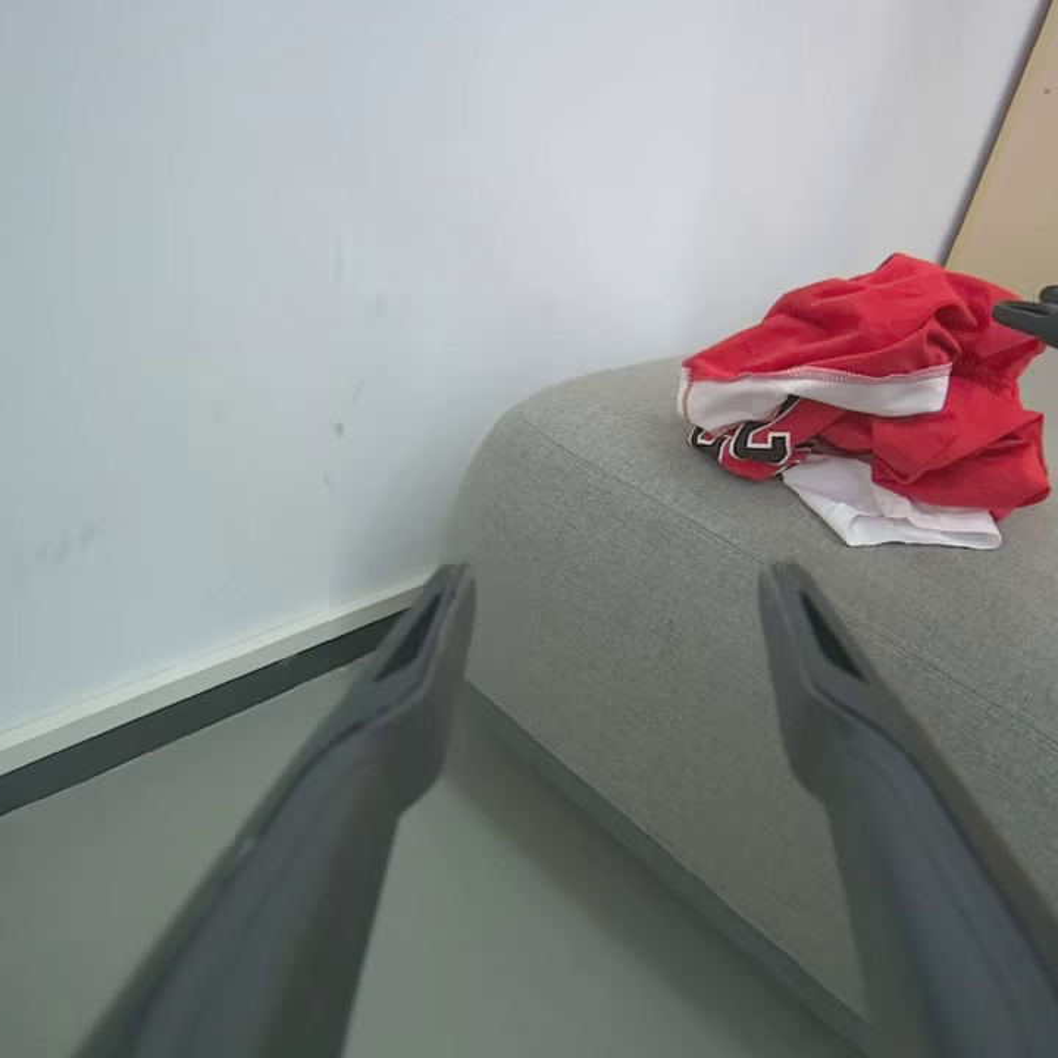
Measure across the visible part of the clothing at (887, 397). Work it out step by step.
Real span ≈ 20.5 cm
Edges: (680, 384), (1022, 406)
Apparent span = √((1022 - 680)² + (406 - 384)²) = 343 px
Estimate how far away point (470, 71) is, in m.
0.49
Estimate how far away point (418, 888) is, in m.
0.52
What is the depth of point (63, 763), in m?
0.50
